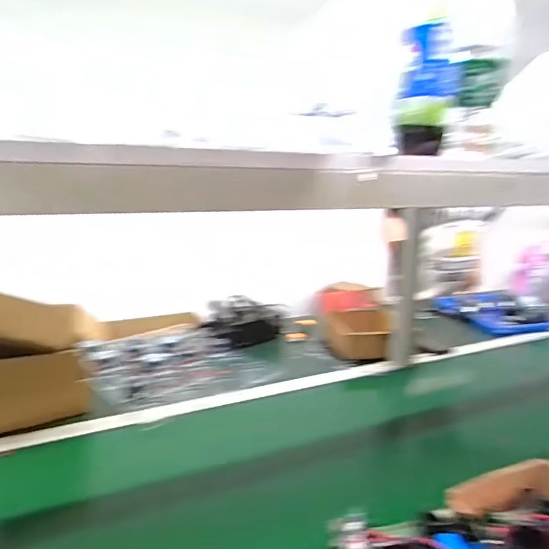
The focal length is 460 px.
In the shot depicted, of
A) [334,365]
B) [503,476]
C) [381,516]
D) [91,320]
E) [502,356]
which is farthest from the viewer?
[91,320]

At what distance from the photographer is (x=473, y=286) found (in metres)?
1.88

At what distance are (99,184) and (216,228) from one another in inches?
98.86

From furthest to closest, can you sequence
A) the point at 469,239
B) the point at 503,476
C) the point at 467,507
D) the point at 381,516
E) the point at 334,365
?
the point at 469,239 → the point at 334,365 → the point at 381,516 → the point at 503,476 → the point at 467,507

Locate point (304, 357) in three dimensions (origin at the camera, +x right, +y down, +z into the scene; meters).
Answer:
(0.078, 0.215, 1.178)

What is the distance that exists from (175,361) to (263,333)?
24.9cm

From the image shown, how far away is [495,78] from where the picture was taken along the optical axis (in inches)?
21.59

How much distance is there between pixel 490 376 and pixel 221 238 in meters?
1.78

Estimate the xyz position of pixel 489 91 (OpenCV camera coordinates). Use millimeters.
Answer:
(263, -223, 558)

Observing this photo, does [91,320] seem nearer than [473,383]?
No

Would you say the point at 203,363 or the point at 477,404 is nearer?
the point at 203,363

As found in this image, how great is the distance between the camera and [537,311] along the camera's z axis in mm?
1399

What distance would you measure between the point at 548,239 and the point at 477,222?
25.3 cm

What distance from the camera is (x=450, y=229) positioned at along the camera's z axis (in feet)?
5.63

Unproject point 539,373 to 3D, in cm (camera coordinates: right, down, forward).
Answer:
(80.7, 30.2, 138.8)

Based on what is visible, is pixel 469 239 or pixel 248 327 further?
pixel 469 239

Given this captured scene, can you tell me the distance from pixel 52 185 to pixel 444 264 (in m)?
1.68

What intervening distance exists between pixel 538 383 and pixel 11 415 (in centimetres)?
140.9

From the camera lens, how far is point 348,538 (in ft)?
1.46

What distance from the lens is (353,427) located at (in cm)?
107.6

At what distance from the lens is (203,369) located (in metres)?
1.04

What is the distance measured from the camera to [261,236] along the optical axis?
9.238 feet

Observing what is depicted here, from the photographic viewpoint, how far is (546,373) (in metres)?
1.36
